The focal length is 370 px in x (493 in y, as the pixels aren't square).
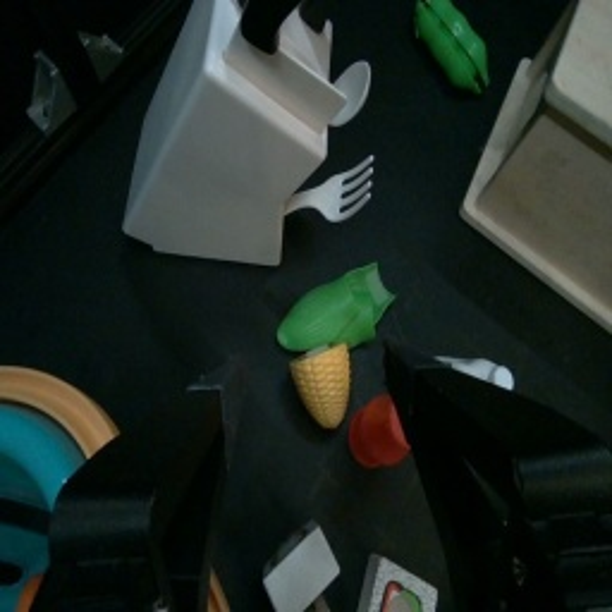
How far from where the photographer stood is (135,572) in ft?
0.23

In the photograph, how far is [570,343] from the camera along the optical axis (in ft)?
0.92

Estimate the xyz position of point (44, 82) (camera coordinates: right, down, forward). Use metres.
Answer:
(-0.179, -0.119, 0.258)

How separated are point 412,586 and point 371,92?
0.931ft

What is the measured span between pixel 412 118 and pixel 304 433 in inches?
8.68

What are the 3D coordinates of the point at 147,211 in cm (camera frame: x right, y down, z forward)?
(-9.3, -4.4, 22.5)

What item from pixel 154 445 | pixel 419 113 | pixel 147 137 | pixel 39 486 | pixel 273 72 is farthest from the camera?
pixel 419 113

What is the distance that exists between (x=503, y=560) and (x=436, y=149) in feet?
0.93

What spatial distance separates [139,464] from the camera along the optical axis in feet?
0.26

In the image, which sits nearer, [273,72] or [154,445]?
[154,445]

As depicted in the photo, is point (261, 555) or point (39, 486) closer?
point (39, 486)

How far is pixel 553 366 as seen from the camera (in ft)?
0.90

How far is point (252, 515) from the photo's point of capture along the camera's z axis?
23.1 cm

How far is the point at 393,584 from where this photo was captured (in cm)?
20.9

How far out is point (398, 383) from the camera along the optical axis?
134 millimetres

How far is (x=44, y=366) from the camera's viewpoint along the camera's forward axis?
242 millimetres

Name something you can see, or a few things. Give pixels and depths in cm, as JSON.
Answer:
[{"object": "small red toy", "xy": [376, 431], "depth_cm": 19.6}, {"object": "white knife block", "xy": [240, 120], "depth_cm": 16.5}, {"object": "white plastic fork", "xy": [333, 187], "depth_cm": 21.0}]
